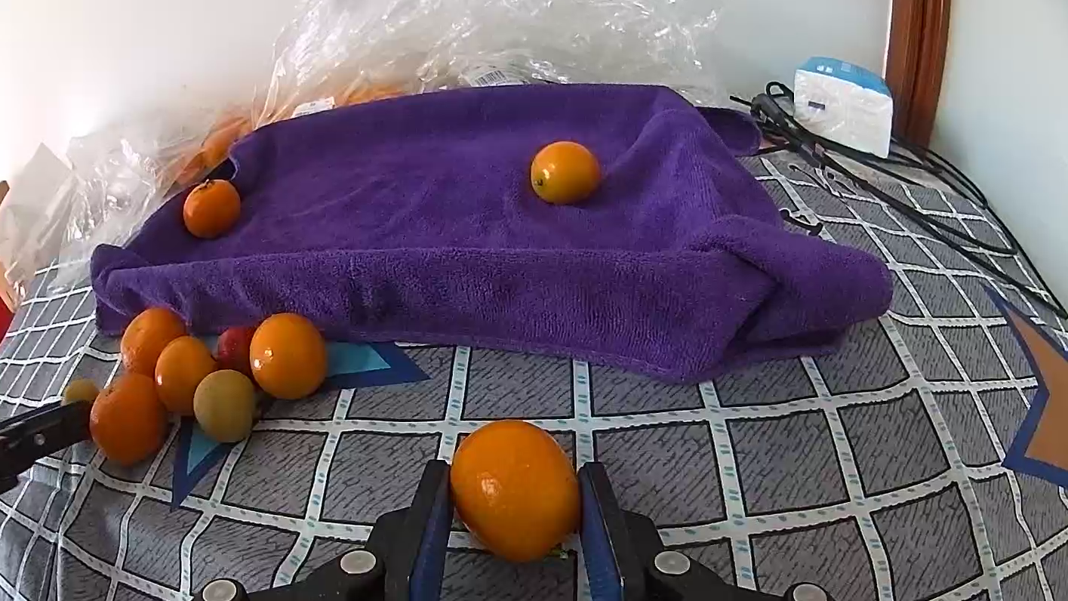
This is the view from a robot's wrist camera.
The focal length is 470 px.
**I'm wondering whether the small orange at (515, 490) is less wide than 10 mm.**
No.

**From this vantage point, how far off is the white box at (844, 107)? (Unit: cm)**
26.0 cm.

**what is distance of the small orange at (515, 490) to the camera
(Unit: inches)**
3.9 in.

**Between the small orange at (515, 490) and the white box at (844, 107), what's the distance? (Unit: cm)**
38.1 cm.

